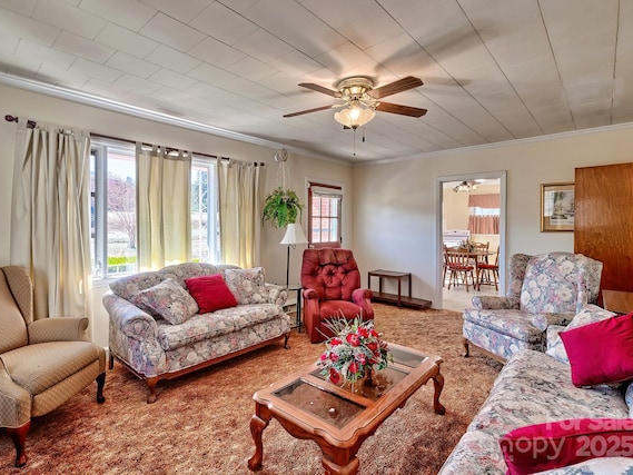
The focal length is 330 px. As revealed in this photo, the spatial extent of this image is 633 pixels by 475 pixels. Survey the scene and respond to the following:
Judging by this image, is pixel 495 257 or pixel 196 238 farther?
pixel 495 257

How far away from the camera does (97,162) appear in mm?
3209

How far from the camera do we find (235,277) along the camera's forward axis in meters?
3.63

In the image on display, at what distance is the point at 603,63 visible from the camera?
96.2 inches

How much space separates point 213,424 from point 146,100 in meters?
2.85

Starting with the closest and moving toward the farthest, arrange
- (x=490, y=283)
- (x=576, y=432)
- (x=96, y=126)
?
(x=576, y=432) → (x=96, y=126) → (x=490, y=283)

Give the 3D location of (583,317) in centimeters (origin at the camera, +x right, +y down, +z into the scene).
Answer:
(170, 51, 219)

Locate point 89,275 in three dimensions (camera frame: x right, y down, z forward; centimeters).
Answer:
(-211, 35, 303)

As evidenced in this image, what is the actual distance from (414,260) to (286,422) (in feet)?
14.3

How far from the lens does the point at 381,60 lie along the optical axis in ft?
7.65

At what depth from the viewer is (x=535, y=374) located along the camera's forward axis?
2.01 meters

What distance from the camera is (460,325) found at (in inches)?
177

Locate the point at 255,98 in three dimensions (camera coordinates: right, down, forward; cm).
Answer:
(-57, -129, 307)

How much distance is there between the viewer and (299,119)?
12.1 ft

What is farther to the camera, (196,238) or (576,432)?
(196,238)

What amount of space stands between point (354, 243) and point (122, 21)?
5.02 metres

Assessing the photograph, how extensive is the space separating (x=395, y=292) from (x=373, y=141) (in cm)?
267

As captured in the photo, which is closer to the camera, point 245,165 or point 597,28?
point 597,28

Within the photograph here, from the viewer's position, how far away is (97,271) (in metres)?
3.23

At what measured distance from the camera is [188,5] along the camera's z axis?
68.9 inches

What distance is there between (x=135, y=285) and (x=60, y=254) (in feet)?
2.18

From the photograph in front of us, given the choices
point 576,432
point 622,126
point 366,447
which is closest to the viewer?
point 576,432

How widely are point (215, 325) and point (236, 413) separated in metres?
0.78
